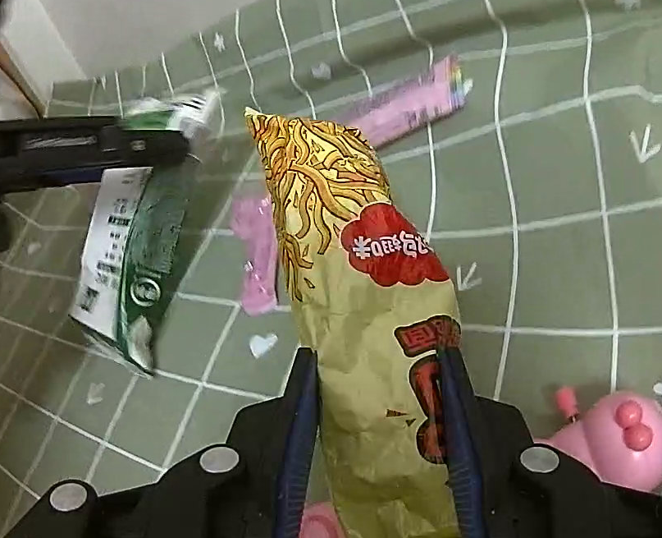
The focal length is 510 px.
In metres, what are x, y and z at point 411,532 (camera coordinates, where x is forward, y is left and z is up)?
(0.106, -0.017, -0.061)

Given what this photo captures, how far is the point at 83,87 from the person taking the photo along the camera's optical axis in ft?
1.486

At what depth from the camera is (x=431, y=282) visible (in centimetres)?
12.7

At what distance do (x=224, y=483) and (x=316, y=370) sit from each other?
0.046m

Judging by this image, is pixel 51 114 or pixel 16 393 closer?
pixel 16 393

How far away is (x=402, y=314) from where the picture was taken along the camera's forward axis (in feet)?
0.397

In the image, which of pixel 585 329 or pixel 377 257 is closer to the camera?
pixel 377 257

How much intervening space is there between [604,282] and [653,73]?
9.5 cm

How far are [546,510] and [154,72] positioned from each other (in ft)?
1.469

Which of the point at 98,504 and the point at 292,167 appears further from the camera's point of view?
the point at 292,167

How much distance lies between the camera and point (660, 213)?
0.167m

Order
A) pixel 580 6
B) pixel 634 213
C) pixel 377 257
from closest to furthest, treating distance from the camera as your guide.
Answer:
pixel 377 257
pixel 634 213
pixel 580 6

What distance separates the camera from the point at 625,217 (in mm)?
180

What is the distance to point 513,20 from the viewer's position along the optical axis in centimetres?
22.3

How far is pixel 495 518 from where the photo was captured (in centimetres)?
6.7

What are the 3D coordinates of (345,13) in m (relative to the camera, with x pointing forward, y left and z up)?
(0.268, -0.006, 0.147)

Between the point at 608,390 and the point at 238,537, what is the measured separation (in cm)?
16.5

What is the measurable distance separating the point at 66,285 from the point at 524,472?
38.5 cm

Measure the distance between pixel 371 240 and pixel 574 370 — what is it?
117 millimetres

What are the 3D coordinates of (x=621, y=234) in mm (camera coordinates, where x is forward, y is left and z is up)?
(182, -118, 13)

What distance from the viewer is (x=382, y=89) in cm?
28.7

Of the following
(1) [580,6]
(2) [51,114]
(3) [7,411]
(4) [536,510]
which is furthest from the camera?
(2) [51,114]

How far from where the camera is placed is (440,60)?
0.838 ft
